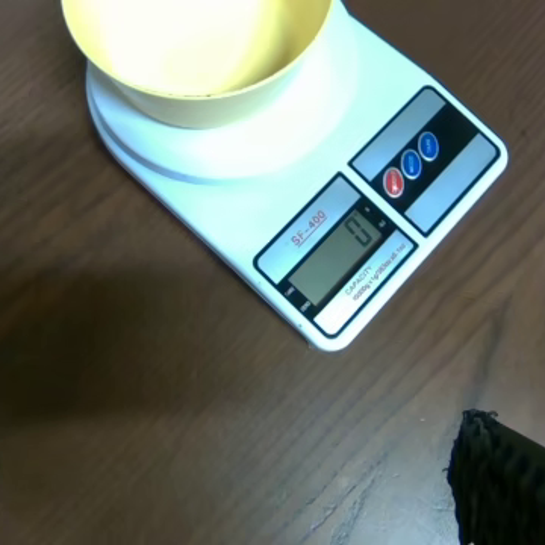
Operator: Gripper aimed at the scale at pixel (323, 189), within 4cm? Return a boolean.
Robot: False
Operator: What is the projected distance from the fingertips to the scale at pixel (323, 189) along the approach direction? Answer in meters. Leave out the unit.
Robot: 0.173
